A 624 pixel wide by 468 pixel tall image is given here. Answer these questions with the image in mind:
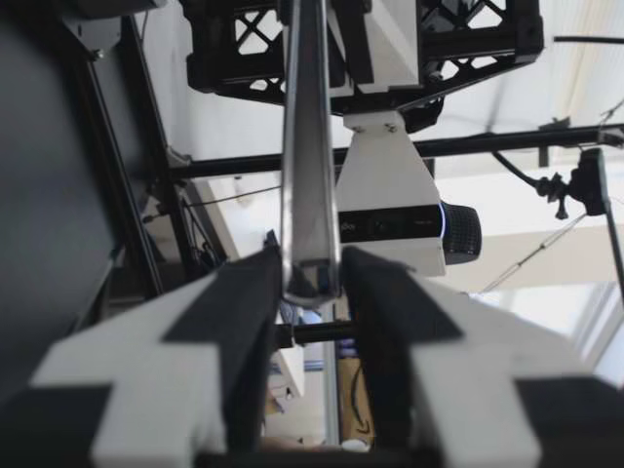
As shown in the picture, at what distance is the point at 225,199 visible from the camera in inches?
49.80

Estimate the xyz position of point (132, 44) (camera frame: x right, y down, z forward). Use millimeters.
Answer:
(-262, -245, 817)

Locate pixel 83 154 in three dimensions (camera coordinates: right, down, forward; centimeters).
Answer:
(-26.1, -8.0, 65.5)

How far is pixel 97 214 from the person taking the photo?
0.674 m

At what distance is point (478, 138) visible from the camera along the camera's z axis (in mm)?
915

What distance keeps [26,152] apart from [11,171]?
3.4cm

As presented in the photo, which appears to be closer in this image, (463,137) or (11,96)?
(11,96)

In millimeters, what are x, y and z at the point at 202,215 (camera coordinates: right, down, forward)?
(-240, -27, 1158)

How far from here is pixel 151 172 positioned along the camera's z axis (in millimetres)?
876

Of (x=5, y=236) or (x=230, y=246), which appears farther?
(x=230, y=246)

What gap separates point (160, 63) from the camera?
3.069 ft

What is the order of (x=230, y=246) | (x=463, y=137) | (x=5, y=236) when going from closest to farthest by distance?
1. (x=5, y=236)
2. (x=463, y=137)
3. (x=230, y=246)

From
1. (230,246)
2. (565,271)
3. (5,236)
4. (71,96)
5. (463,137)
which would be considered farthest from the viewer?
(565,271)

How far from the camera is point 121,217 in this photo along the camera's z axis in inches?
29.14

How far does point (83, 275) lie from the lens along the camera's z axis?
24.69 inches

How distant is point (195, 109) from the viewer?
1.005 metres

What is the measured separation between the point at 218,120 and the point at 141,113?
6.73 inches

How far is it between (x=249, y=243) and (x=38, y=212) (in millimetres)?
956

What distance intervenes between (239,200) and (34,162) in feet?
2.912

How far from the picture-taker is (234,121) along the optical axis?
1001mm

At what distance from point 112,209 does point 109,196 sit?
1.6cm

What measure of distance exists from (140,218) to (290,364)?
1.334 meters

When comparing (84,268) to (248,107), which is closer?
(84,268)
